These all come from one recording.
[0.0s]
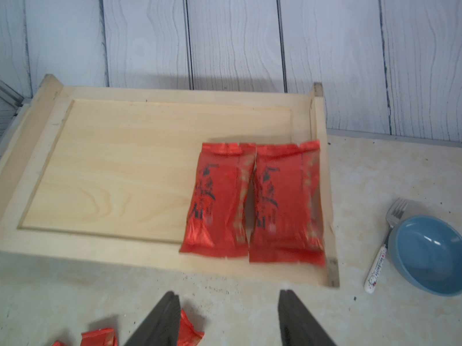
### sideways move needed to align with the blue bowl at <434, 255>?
Right 357 millimeters

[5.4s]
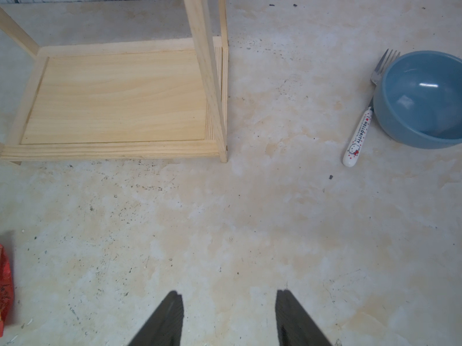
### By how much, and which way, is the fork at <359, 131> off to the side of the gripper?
Right 164 millimeters

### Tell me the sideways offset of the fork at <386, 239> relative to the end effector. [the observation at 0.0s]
Right 288 millimeters

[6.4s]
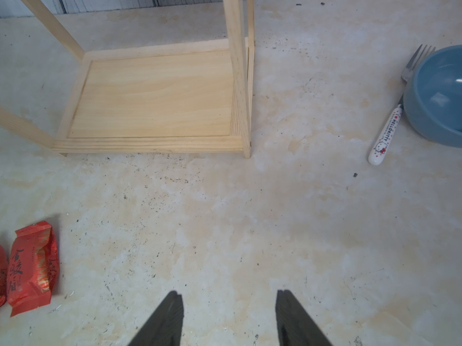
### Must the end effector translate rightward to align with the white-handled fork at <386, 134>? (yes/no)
Yes

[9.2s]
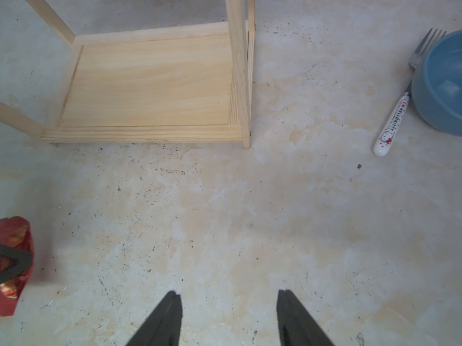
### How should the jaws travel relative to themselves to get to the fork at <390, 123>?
Right 188 millimeters, up 45 millimeters and forward 175 millimeters

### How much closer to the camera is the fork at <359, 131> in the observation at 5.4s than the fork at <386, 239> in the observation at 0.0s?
111 millimeters

